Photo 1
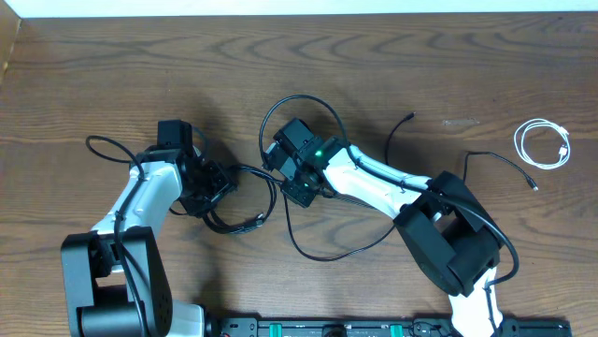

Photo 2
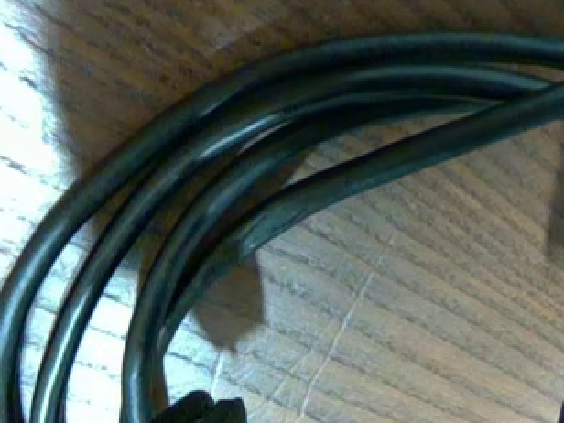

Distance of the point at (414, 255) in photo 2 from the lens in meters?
0.104 meters
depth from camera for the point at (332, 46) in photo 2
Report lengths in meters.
0.083 meters
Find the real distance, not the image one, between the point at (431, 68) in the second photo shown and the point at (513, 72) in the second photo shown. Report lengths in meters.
0.013 meters
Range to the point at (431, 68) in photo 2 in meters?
0.082 meters
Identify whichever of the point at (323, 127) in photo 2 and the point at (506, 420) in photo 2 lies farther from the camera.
The point at (506, 420) in photo 2
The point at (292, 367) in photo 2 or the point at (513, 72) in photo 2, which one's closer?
The point at (513, 72) in photo 2
